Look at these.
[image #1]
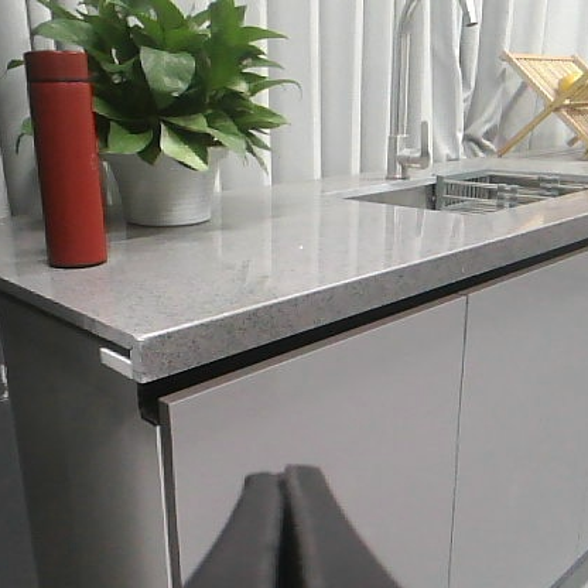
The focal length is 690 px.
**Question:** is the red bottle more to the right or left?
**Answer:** left

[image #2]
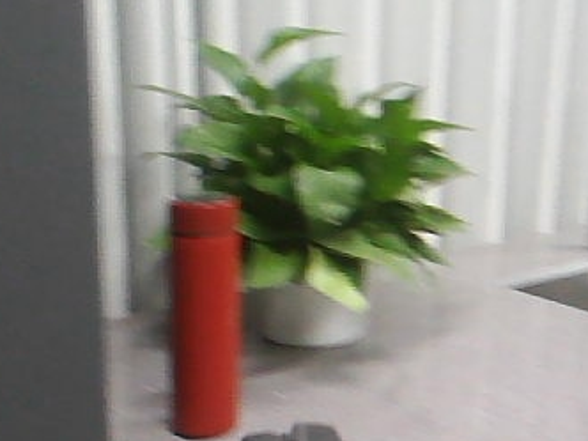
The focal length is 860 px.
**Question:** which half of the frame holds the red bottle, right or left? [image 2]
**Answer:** left

